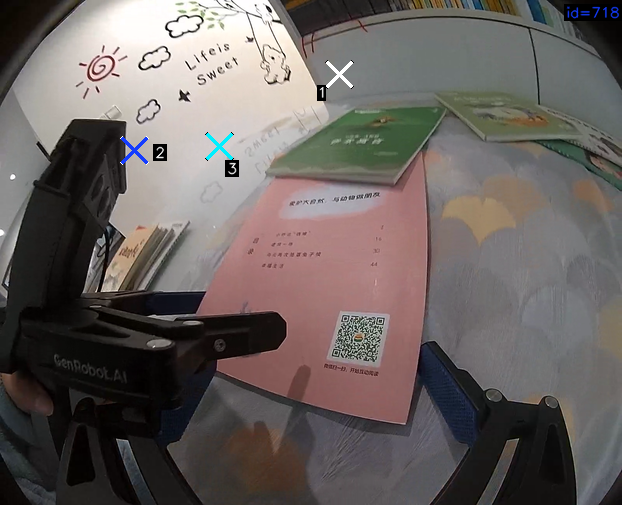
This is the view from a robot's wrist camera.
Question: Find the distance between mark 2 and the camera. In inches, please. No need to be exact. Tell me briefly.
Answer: 36 in or so.

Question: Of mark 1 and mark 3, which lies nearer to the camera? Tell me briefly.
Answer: Mark 1, by the look of it.

